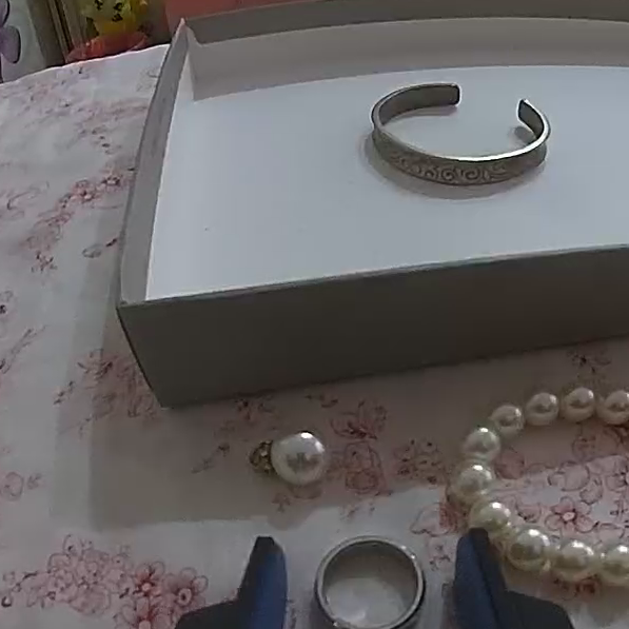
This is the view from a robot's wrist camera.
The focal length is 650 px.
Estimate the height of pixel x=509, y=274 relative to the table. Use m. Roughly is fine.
About 0.03 metres
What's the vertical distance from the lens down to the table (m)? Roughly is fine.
About 0.12 metres
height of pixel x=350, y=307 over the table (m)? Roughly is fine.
About 0.03 metres
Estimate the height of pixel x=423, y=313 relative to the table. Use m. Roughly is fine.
About 0.02 metres
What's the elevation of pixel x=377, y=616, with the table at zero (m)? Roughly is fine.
About 0.00 metres
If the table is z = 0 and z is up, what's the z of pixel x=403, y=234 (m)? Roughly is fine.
About 0.00 metres
